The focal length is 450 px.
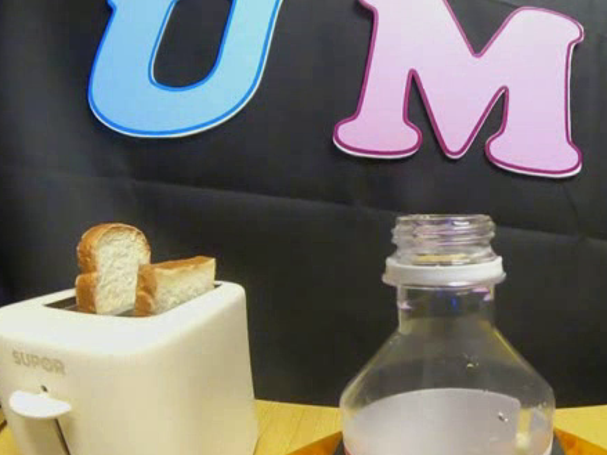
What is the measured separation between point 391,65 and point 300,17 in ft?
0.513

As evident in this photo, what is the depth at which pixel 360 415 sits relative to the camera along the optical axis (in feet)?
0.366

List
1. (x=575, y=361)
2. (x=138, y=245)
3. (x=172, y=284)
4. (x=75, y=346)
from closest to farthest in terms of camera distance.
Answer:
(x=75, y=346), (x=172, y=284), (x=138, y=245), (x=575, y=361)

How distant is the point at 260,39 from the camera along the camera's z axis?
1.896 feet

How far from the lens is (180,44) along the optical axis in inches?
23.01

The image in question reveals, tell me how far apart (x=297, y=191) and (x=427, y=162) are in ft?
0.557

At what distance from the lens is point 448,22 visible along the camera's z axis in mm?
563

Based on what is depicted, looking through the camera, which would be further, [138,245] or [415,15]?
[415,15]

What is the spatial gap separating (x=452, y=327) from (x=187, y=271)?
243 millimetres

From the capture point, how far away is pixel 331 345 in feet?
1.819

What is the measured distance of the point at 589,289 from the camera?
21.26 inches

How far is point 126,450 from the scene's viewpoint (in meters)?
0.190

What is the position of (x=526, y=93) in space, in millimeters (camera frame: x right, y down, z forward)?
(297, -223, 554)

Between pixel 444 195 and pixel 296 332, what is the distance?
27.3 cm

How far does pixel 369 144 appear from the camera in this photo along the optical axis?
0.561m

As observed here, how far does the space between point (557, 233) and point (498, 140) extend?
17.0 centimetres

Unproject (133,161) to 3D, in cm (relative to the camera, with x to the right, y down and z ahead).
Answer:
(-23.6, -10.0, 57.9)

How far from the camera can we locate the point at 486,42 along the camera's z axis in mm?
562

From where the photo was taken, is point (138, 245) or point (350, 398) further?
point (138, 245)

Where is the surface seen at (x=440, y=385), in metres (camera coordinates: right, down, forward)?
(0.032, 0.045, 0.102)

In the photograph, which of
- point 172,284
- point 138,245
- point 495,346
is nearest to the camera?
point 495,346

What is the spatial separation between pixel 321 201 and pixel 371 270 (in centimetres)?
11.6
